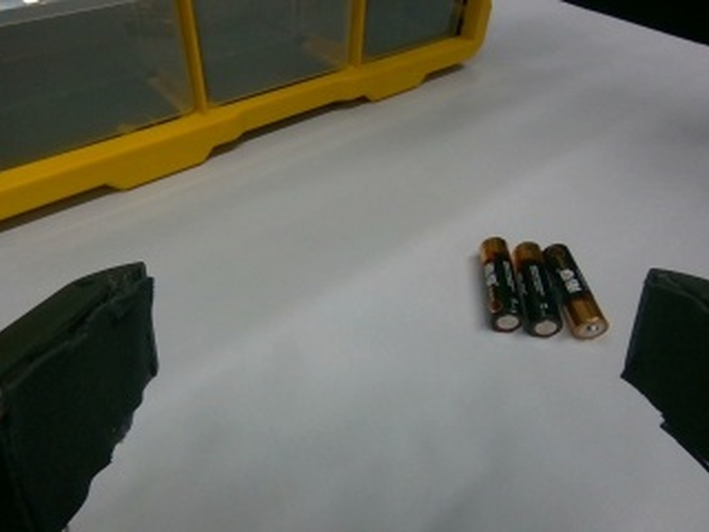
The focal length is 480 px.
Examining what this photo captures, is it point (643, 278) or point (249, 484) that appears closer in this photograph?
point (249, 484)

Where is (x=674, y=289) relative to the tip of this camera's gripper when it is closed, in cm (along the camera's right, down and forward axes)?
(4.4, -0.4, -3.6)

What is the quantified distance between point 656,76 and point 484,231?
0.31m

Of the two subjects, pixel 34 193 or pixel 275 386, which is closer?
pixel 275 386

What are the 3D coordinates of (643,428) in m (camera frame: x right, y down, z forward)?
(0.111, 0.062, 0.185)

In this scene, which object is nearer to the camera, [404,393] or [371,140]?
[404,393]

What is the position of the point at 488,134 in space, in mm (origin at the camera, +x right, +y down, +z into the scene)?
(94, -93, 340)

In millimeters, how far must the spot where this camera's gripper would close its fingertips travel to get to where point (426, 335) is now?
102

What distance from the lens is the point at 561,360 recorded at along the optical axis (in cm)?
20.5

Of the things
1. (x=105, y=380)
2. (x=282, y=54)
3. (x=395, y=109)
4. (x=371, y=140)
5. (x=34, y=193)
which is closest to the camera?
(x=105, y=380)

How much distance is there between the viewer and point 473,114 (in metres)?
0.36

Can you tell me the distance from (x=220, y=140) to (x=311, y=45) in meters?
0.09

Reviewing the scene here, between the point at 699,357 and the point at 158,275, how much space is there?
0.21 m

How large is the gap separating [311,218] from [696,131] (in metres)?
0.31

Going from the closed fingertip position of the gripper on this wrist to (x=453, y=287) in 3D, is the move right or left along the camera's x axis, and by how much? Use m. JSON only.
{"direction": "right", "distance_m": 0.040}

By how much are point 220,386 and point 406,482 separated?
0.254 feet

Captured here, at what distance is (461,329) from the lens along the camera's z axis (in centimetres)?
21.3

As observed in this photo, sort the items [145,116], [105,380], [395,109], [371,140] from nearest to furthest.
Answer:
[105,380]
[145,116]
[371,140]
[395,109]

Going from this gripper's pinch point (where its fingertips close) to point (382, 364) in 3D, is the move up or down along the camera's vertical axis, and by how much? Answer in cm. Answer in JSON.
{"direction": "down", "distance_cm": 3.3}

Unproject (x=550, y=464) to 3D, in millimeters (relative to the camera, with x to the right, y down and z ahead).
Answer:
(70, 71, 173)

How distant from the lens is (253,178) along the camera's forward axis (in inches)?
11.14

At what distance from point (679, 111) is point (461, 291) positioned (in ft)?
0.97

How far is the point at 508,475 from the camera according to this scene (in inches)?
6.63

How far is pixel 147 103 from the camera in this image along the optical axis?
26.0 cm

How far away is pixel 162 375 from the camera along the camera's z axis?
0.19 metres

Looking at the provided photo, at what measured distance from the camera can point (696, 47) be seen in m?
0.50

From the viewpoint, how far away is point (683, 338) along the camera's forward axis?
0.08 metres
